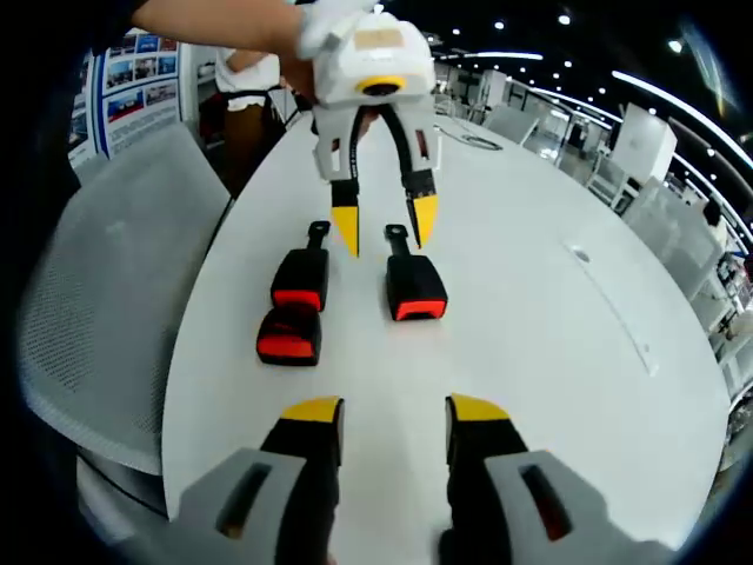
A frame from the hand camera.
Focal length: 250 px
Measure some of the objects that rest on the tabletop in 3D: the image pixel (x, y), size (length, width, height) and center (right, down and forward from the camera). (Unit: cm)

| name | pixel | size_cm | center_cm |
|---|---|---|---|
| black seat belt buckle | [290, 334] | [5.1, 4.8, 3.0] | [-7.0, 4.4, 19.3] |
| black seat belt buckle | [415, 290] | [15.0, 4.9, 2.9] | [2.6, -2.4, 26.6] |

